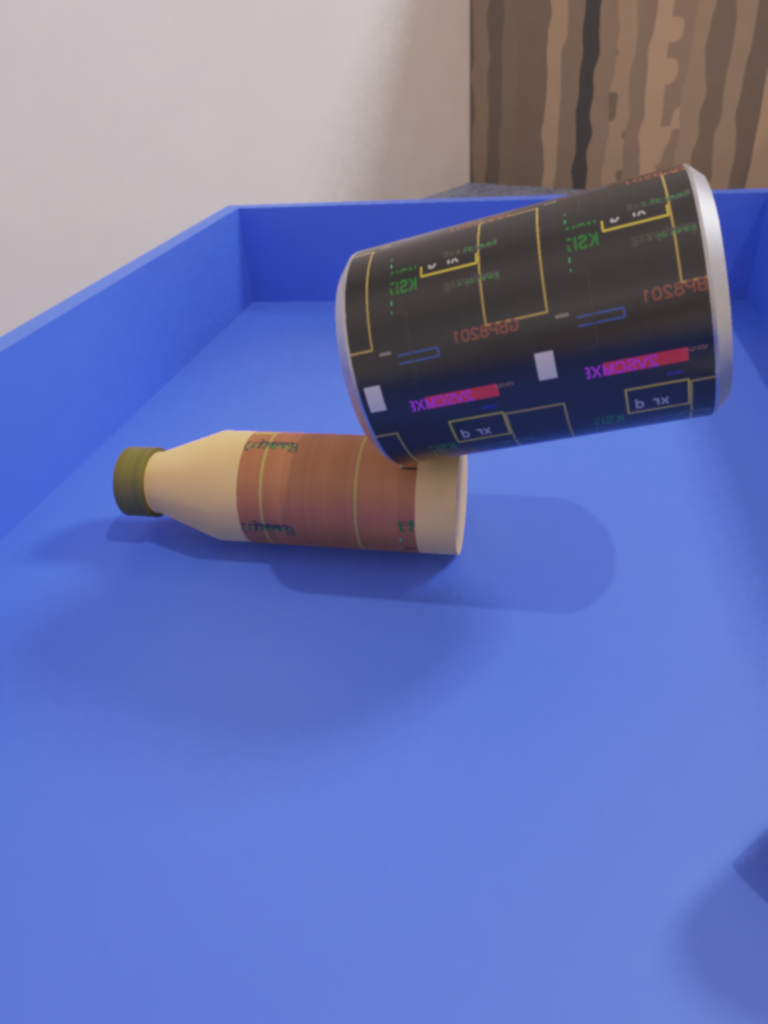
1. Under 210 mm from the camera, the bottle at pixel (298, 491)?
Nope.
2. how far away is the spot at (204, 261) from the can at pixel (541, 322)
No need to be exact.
368 mm.
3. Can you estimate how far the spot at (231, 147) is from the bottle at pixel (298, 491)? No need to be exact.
537 mm.
